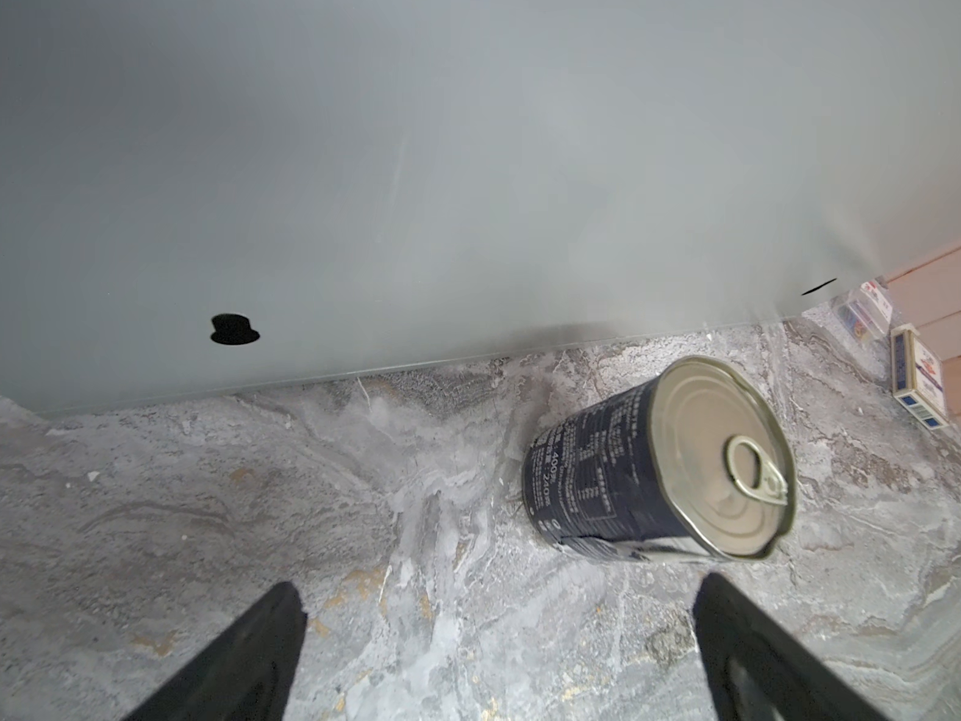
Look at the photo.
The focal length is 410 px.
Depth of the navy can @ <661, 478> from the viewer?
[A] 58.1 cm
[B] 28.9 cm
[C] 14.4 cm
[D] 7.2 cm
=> C
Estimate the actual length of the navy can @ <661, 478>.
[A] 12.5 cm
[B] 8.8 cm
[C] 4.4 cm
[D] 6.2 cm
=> A
